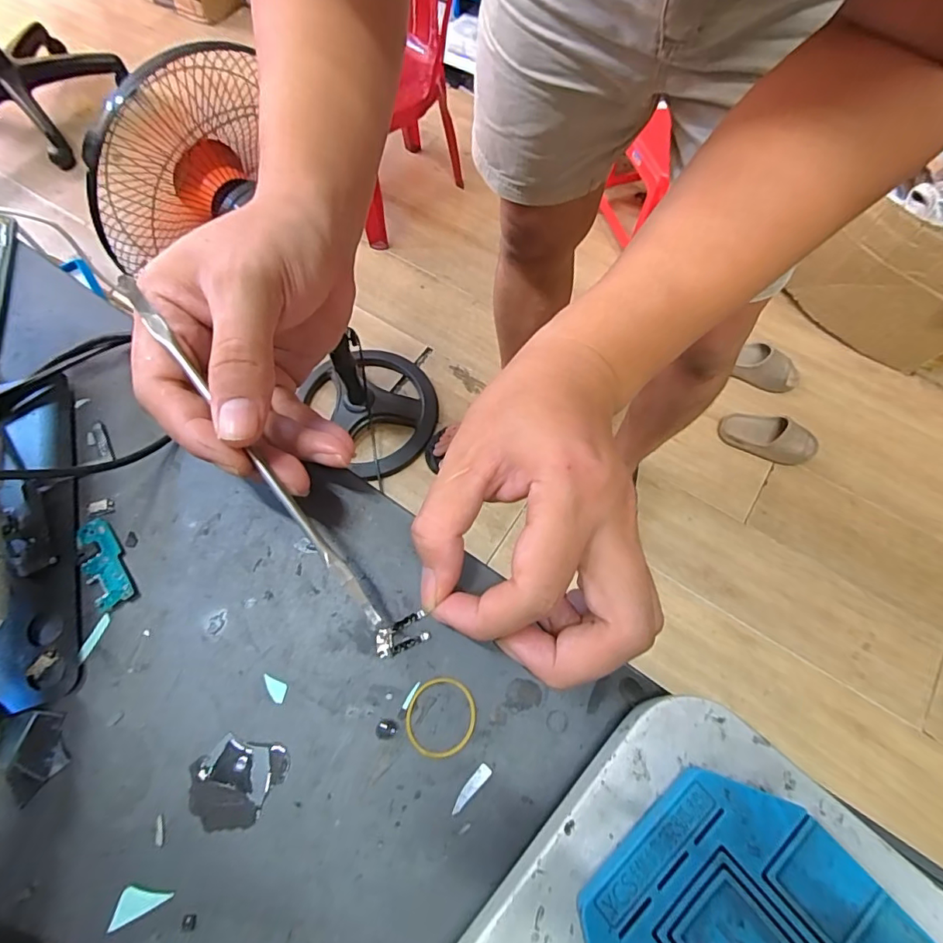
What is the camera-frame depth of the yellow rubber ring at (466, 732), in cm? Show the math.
Edges: (440, 676), (440, 760)
Real size across the line of sight ≈ 3.4 cm
Apparent size = 760 − 676 = 84 px
Focal length ≈ 510 px
Distance from the camera = focal length × real size ÷ apparent size = 510 × 3.4 ÷ 84 = 20.6 cm
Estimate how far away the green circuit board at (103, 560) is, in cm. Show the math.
Edges: (89, 520), (117, 607)
Real size across the line of sight ≈ 4.1 cm
Apparent size = √((117 − 89)² + (607 − 520)²) = 91 px
Distance from the camera = focal length × real size ÷ apparent size = 510 × 4.1 ÷ 91 = 23.0 cm
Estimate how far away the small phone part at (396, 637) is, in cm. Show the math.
Edges: (374, 640), (426, 616)
Real size across the line of sight ≈ 2.4 cm
Apparent size = √((426 − 374)² + (640 − 616)²) = 57 px
Distance from the camera = focal length × real size ÷ apparent size = 510 × 2.4 ÷ 57 = 21.5 cm
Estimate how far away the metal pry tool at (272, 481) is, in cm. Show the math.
Edges: (120, 277), (385, 627)
Real size across the line of sight ≈ 17.7 cm
Apparent size = √((385 − 120)² + (627 − 277)²) = 439 px
Distance from the camera = focal length × real size ÷ apparent size = 510 × 17.7 ÷ 439 = 20.6 cm
